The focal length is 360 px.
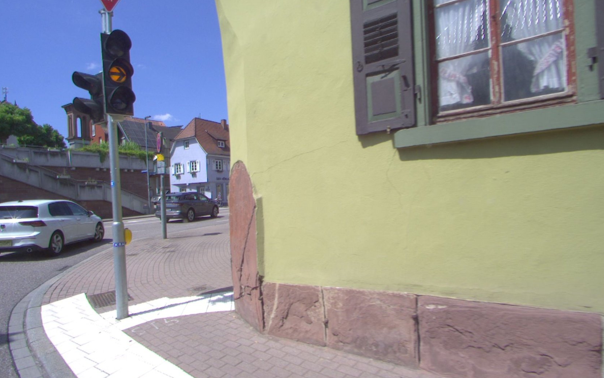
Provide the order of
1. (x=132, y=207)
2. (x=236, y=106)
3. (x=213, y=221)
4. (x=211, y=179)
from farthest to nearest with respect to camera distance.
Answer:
(x=211, y=179) → (x=132, y=207) → (x=213, y=221) → (x=236, y=106)

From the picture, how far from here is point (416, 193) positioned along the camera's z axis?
2.76 metres

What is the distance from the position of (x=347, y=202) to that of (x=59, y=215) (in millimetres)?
9630

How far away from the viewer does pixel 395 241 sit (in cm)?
283

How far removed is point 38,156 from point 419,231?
103ft

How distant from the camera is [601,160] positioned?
2206 mm

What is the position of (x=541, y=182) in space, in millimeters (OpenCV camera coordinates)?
(1572, -42, 2371)

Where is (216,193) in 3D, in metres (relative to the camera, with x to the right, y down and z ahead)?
(-9.94, 0.54, 41.11)

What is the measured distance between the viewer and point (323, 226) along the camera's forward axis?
3.16 meters

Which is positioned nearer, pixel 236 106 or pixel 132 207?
pixel 236 106

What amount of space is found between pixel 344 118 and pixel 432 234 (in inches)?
45.4

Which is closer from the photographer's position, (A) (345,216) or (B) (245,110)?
(A) (345,216)

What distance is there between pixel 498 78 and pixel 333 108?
1.24 metres

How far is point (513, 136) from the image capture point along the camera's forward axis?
239 cm

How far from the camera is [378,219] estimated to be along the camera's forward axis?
2.91 meters

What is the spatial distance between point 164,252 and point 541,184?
8.33 metres

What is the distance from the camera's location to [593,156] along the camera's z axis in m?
2.21

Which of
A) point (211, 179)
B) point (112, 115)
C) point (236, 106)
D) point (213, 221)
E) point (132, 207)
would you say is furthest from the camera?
point (211, 179)

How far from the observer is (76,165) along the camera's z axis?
28293 mm

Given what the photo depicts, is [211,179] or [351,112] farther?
[211,179]

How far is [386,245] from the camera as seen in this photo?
2.87 meters

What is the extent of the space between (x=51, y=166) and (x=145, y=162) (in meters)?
7.94

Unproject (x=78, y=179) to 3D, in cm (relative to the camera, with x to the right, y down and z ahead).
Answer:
(-1822, -77, 2884)
